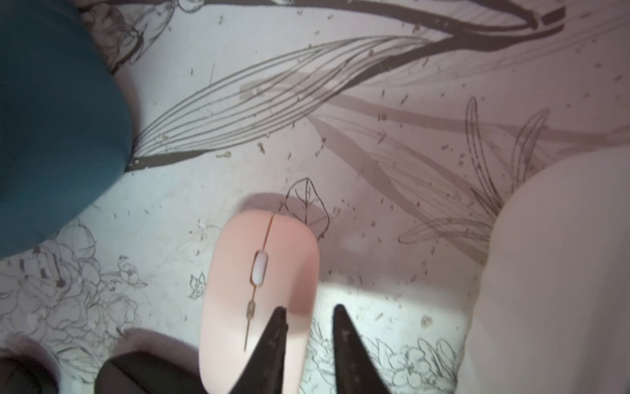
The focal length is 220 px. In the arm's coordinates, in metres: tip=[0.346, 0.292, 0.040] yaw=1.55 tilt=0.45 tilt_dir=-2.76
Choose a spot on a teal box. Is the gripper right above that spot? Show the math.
Teal box: pixel (51, 120)
Going straight down, the gripper lands at: (315, 305)
Error right in the image ≈ -0.113 m
Error up in the image ≈ 0.080 m
Image right, in the arm's axes = (cos(yaw), sin(yaw)) = (cos(1.55), sin(1.55)) = (0.021, 1.000)
Image up, in the arm's axes = (-sin(yaw), cos(yaw)) = (-1.000, 0.021)
Move = error right × image right + error up × image up = -0.113 × (0.021, 1.000) + 0.080 × (-1.000, 0.021) = (-0.082, -0.111) m
Goal = tip + move = (0.346, 0.292) + (-0.082, -0.111) = (0.264, 0.181) m
Distance to move = √((-0.082)² + (-0.111)²) = 0.138 m
Lined up (within 0.02 m)? 0.138 ≥ 0.02, so no
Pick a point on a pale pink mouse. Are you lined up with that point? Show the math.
Pale pink mouse: pixel (259, 293)
Going straight down, the gripper lands at: (315, 305)
Error right in the image ≈ -0.025 m
Error up in the image ≈ 0.005 m
Image right, in the arm's axes = (cos(yaw), sin(yaw)) = (cos(1.55), sin(1.55)) = (0.021, 1.000)
Image up, in the arm's axes = (-sin(yaw), cos(yaw)) = (-1.000, 0.021)
Move = error right × image right + error up × image up = -0.025 × (0.021, 1.000) + 0.005 × (-1.000, 0.021) = (-0.006, -0.025) m
Goal = tip + move = (0.346, 0.292) + (-0.006, -0.025) = (0.340, 0.267) m
Distance to move = √((-0.006)² + (-0.025)²) = 0.026 m
Lined up (within 0.02 m)? 0.026 ≥ 0.02, so no
